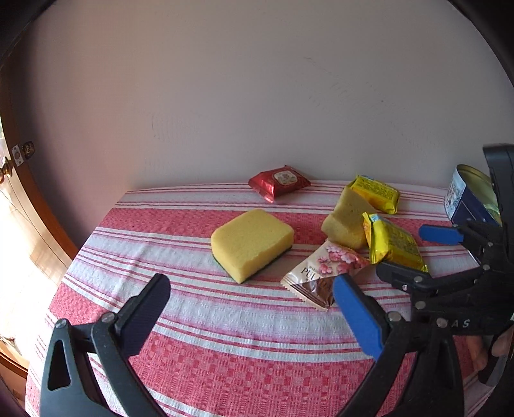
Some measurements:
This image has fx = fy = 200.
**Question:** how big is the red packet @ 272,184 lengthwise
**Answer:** ~66 mm

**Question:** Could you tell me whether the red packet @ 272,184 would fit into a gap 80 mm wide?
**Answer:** yes

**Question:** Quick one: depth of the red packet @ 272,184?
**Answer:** ~252 mm

